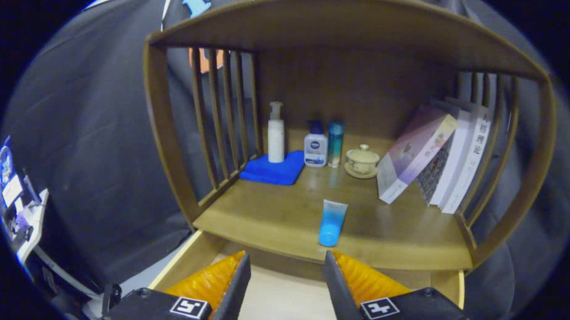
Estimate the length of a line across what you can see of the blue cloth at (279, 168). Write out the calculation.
Real size ≈ 15.9 cm
Edges: (240, 174), (302, 166)
Size in pixels = √((302 - 240)² + (174 - 166)²) = 63 px
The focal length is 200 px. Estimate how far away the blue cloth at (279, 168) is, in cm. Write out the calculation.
Depth = focal length · real size / size in pixels = 200 · 15.9 / 63 = 50.5 cm
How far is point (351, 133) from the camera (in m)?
0.490
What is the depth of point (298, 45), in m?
0.352
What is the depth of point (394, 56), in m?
0.334
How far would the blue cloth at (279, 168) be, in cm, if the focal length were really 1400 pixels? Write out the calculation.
Depth = focal length · real size / size in pixels = 1400 · 15.9 / 63 = 353.3 cm
